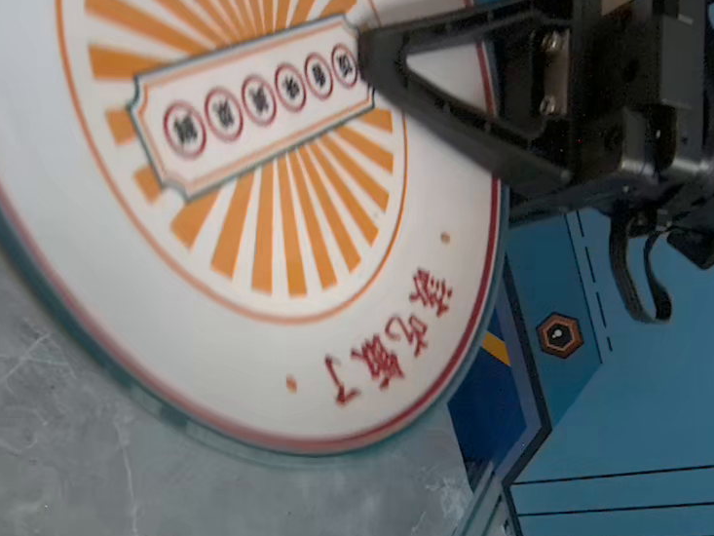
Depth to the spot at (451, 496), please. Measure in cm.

63.4 centimetres

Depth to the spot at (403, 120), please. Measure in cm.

22.7 centimetres

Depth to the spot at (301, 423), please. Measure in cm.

15.8 centimetres

